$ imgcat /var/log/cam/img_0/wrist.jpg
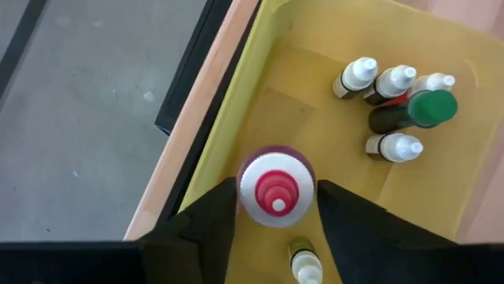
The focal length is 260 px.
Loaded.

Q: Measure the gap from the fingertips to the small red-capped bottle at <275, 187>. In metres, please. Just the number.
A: 0.022
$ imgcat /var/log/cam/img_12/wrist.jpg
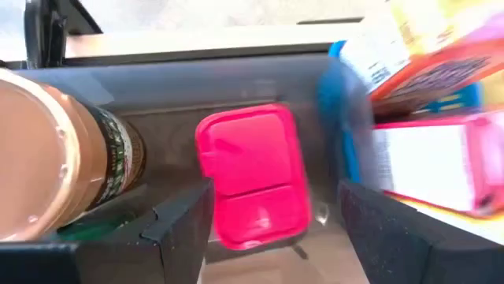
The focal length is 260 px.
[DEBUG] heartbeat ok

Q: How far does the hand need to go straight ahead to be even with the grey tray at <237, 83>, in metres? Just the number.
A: 0.110
